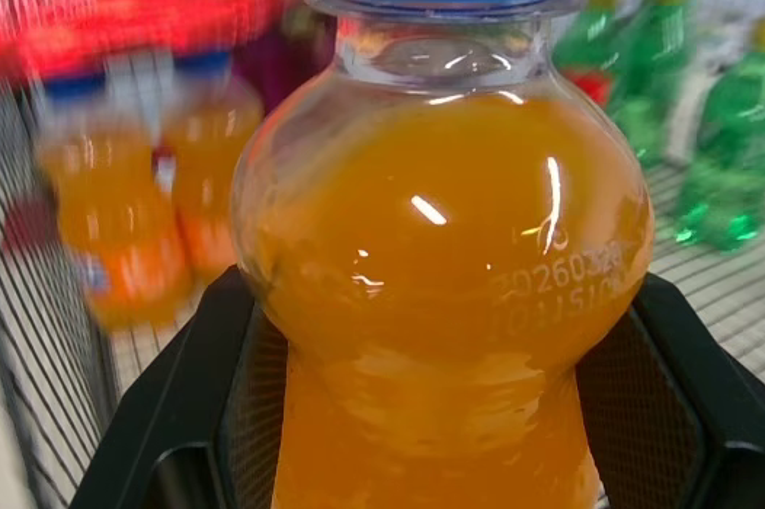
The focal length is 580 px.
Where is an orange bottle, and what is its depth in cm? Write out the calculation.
Location: (117, 226)
Opposite edges: (58, 218), (158, 189)
Span in pixels = sqrt((158 - 58)**2 + (218 - 189)**2) = 104 px
Physical span ~ 5.9 cm
Depth = focal length * physical span / span in pixels = 580 * 5.9 / 104 = 32.9 cm
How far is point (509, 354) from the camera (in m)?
0.07
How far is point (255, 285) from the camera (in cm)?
7.4
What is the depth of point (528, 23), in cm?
6.4
